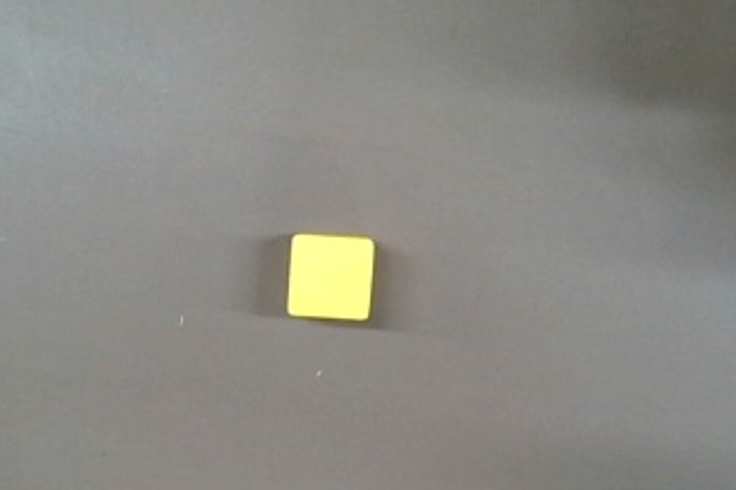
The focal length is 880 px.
How wide is the yellow block, for grasping purposes? Reply in plain English. Answer: I'd say 4.9 centimeters.
